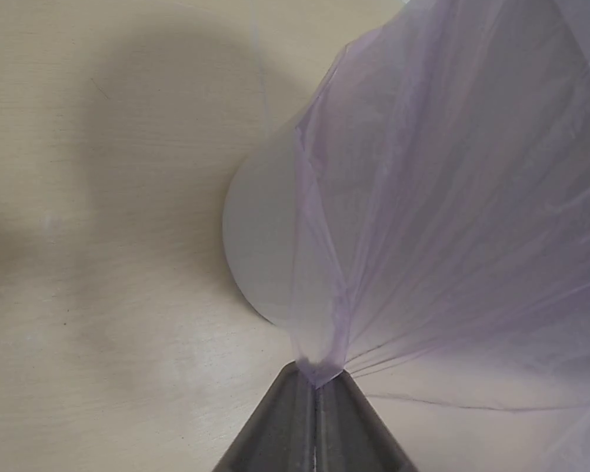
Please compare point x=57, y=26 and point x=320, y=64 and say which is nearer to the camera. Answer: Point x=57, y=26
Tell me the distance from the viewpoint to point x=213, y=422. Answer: About 207 millimetres
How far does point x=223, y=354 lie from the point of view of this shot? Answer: About 222 millimetres
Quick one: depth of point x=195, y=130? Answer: About 235 millimetres
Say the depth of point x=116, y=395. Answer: About 173 millimetres
